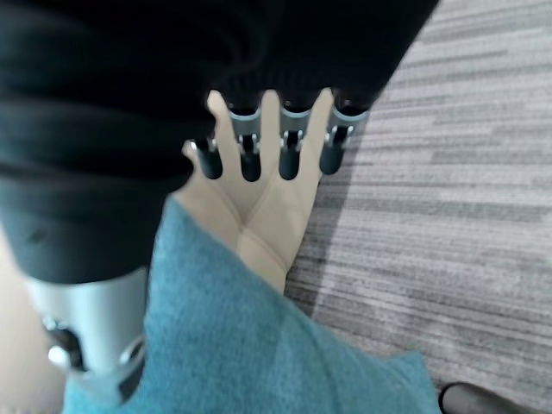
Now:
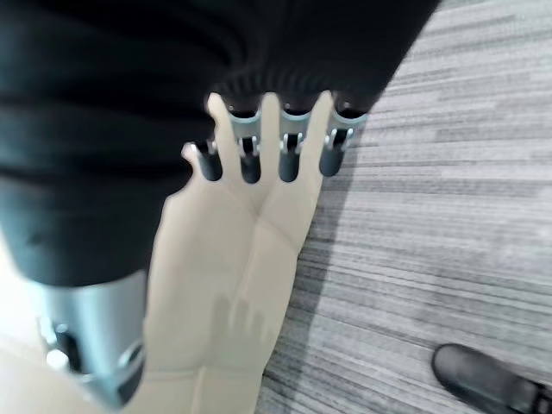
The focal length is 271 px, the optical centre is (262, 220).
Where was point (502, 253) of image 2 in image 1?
[510, 280]
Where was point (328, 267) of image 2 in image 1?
[319, 290]
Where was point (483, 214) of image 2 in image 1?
[486, 238]
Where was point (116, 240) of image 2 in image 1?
on the gripper
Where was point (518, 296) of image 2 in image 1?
[530, 328]
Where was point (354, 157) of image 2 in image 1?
[348, 175]
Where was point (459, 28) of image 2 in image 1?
[452, 59]
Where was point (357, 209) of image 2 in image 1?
[351, 227]
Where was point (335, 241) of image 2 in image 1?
[327, 261]
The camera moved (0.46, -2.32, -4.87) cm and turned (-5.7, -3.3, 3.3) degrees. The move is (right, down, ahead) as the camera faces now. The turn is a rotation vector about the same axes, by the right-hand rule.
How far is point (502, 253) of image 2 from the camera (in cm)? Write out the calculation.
Same point in image 1: (510, 280)
Lens distortion: small
Without the rotation = (510, 280) rotated by (5.7, 3.3, -3.3) degrees = (539, 240)
Parallax in x = 539 - 502 = 37 px
Pixels from centre = 539 - 262 = 277 px
Depth = (focal length * move right - pixels from centre * move ahead) / parallax = (271 * 0.46 - 277 * (-4.87)) / 37 = (124.66 - (-1348.99)) / 37 = 1473.65 / 37 = 39.8 cm
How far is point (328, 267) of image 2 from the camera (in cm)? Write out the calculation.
Same point in image 1: (319, 290)
Lens distortion: small
Without the rotation = (319, 290) rotated by (5.7, 3.3, -3.3) degrees = (337, 259)
Parallax in x = 337 - 328 = 9 px, too small to triangulate
Depth by eye ≈ 50.5 cm
